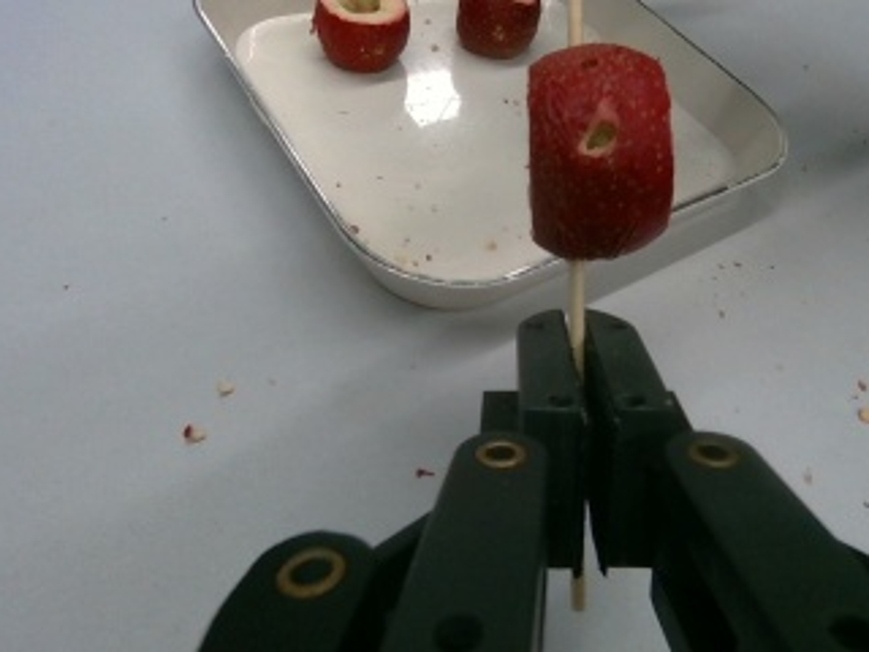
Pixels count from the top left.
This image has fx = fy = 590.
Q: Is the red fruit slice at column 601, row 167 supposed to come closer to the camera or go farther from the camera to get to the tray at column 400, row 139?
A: Farther.
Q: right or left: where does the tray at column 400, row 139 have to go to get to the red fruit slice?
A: Right.
